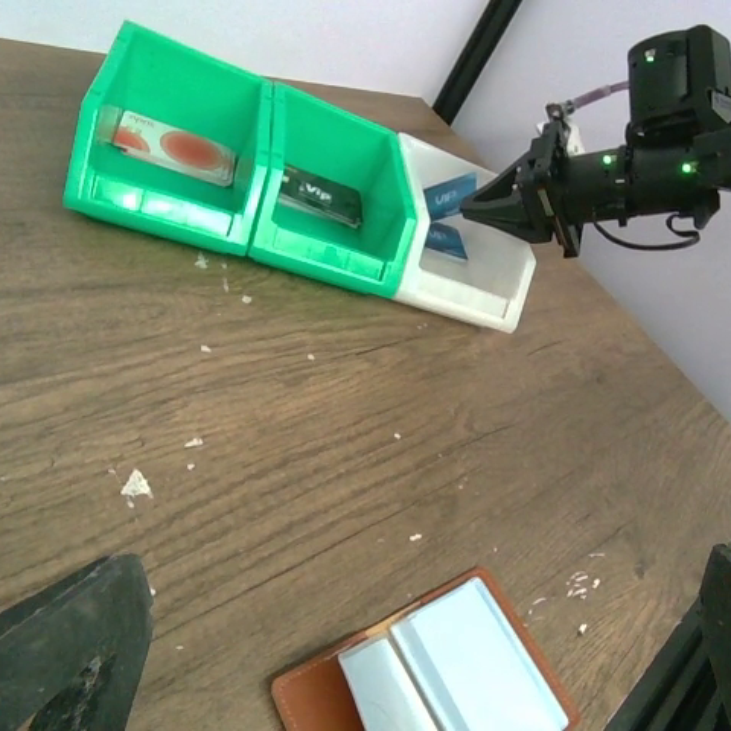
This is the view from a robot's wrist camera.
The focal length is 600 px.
To be level with the card holder @ (312, 693), the gripper must still advance 12.3 cm.
To bring the tool in line with the card holder @ (312, 693), nudge it left.
In the tool frame, the up-or-down offset from the tool line to the card holder @ (312, 693) is 19.1 cm down.
